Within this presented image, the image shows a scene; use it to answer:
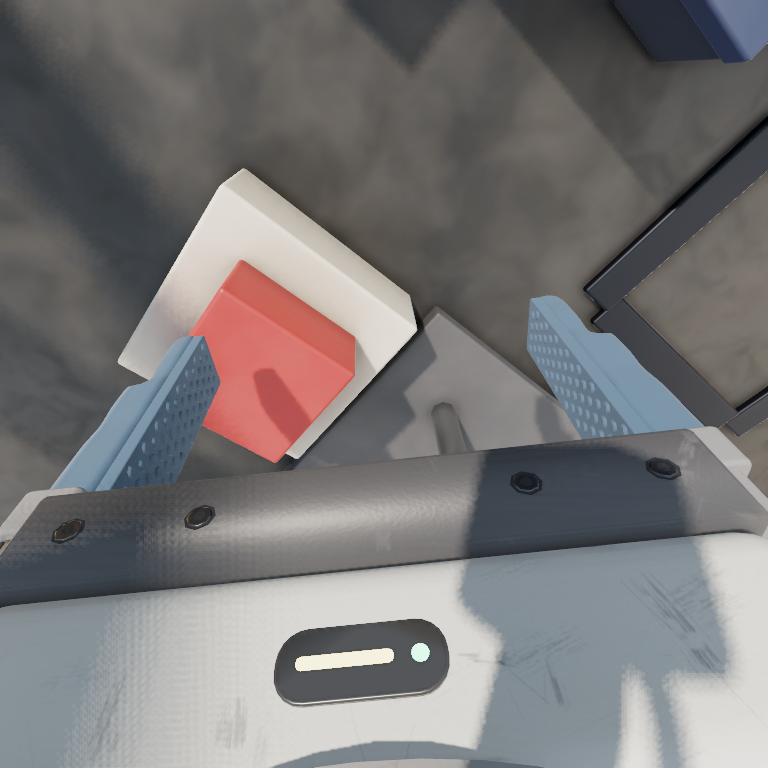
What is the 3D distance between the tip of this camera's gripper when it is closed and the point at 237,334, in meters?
0.06

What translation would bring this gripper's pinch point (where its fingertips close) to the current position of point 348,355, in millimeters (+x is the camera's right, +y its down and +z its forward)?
(-11, 2, 49)

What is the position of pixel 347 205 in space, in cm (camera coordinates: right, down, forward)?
(-1.9, -9.3, 24.2)

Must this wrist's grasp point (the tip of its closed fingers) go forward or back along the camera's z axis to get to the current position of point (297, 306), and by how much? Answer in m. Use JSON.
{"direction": "forward", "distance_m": 0.049}

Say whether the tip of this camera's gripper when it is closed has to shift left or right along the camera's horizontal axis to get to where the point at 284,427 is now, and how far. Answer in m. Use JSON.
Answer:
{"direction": "left", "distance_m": 0.041}

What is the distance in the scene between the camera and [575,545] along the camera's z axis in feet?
0.21

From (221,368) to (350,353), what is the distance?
57mm

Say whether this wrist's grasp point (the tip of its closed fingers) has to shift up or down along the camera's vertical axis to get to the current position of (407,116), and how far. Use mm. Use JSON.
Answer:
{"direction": "up", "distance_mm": 112}

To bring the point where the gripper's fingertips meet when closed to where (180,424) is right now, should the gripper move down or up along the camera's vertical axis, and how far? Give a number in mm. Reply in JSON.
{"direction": "down", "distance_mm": 26}

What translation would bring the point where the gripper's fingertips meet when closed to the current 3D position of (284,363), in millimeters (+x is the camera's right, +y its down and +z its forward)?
(-37, 6, 35)

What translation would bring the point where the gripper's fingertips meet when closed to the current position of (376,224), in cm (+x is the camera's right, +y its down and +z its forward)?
(0.1, -7.0, 8.5)

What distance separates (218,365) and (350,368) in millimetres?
56

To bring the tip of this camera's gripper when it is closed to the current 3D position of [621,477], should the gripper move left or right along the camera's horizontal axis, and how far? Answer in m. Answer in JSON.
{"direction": "right", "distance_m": 0.041}

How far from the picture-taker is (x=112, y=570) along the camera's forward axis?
6.5 cm

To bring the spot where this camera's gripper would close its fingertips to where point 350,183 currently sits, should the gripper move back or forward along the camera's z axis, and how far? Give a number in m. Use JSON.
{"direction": "forward", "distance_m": 0.074}

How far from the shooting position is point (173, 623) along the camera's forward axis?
2.24 inches

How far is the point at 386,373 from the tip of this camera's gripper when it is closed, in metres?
0.12

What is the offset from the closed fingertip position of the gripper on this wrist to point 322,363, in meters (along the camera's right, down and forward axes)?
(-0.021, 0.006, 0.036)

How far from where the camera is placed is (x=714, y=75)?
0.22m

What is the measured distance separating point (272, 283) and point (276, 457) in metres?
0.08
